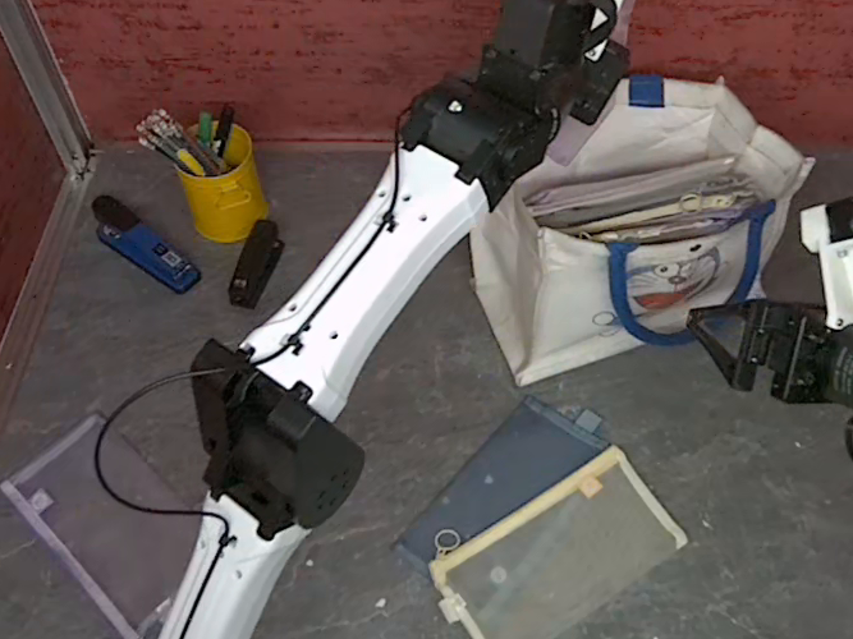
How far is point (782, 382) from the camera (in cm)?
62.7
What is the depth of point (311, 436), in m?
0.542
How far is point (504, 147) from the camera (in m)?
0.610
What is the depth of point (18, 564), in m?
0.881
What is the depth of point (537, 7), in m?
0.608
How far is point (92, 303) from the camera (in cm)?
107.7
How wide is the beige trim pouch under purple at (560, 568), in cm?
12.4
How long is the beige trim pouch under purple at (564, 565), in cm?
22.2
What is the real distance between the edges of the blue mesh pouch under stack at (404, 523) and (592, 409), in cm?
22.7
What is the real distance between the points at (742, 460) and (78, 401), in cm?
70.5
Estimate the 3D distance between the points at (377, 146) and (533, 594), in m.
0.632
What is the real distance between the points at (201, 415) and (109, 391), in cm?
47.6
